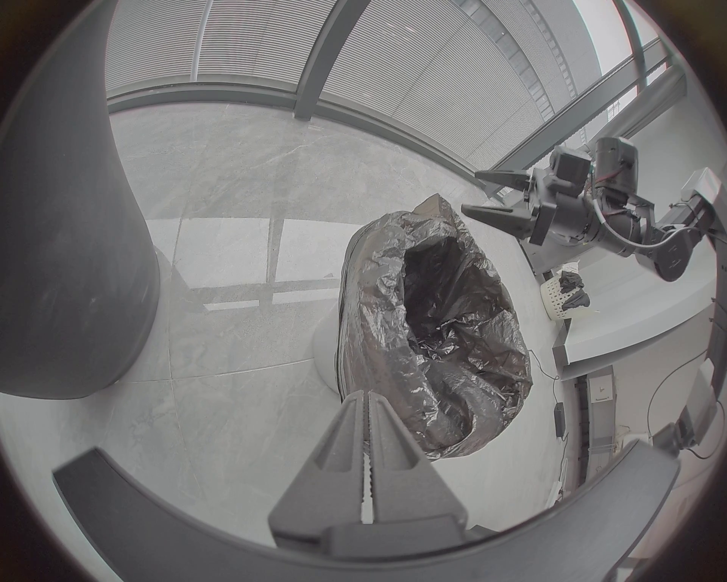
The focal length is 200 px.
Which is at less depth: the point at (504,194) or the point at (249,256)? the point at (249,256)
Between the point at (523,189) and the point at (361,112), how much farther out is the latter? 54.1 cm
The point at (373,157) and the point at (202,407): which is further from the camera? the point at (373,157)
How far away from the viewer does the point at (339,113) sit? 67.4 cm
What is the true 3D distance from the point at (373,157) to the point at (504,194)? 149.3 cm
